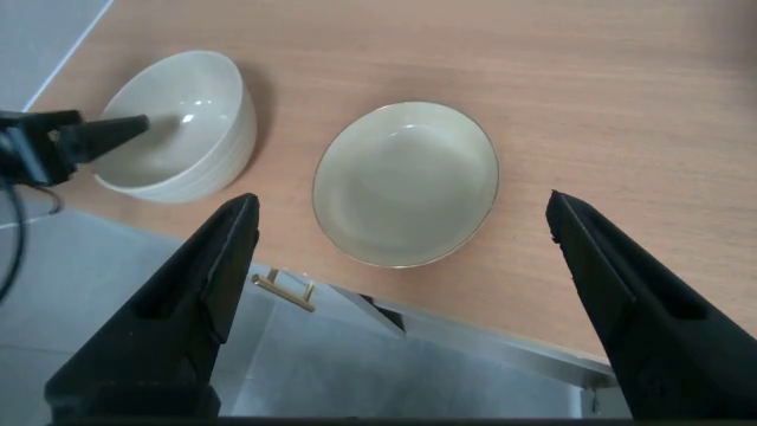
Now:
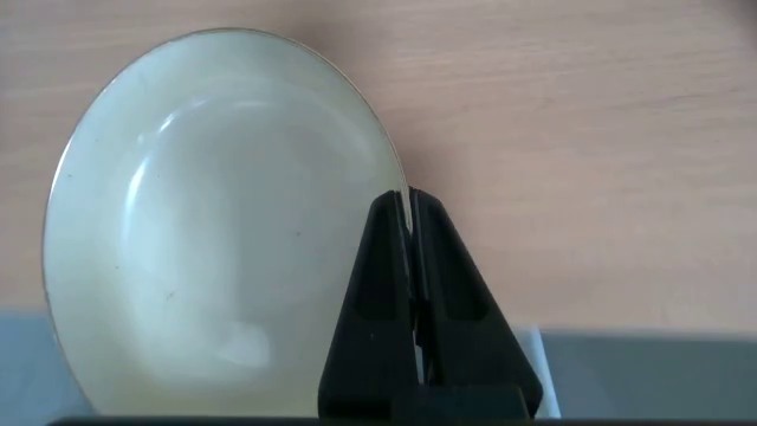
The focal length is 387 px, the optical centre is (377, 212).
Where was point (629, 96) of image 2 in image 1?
[692, 199]
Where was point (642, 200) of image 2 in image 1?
[688, 277]
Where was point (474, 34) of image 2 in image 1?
[575, 131]
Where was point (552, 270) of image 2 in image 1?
hidden
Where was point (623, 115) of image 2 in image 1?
[684, 211]
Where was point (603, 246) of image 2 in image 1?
hidden
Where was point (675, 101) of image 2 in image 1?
[731, 210]
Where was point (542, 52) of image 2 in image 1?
[626, 153]
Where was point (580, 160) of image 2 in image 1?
[641, 236]
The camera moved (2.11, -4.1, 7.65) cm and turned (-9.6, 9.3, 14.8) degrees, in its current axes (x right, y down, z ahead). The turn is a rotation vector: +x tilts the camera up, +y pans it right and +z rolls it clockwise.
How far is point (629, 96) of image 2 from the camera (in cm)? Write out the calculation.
In image 1: (692, 199)
Lens distortion: small
Corrected for the turn = (692, 199) rotated by (9.6, -9.3, -14.8) degrees = (588, 71)
Shift in x = 588 - 629 = -41 px
Pixels from centre = 588 - 377 = 211 px
Depth = (focal length * move right - pixels from centre * move ahead) / shift = (387 * 2.11 - 211 * 7.65) / (-41) = (816.57 - 1614.15) / (-41) = -797.58 / (-41) = 19.5 cm
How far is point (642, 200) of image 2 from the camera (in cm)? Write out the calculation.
In image 1: (688, 277)
Lens distortion: small
Corrected for the turn = (688, 277) rotated by (9.6, -9.3, -14.8) degrees = (594, 143)
Shift in y = 143 - 200 = -57 px
Pixels from centre = 143 - 212 = -69 px
Depth = (focal length * move down - pixels from centre * move ahead) / shift = (387 * (-4.1) - (-69) * 7.65) / (-57) = (-1586.7 - (-527.85)) / (-57) = -1058.85 / (-57) = 18.6 cm
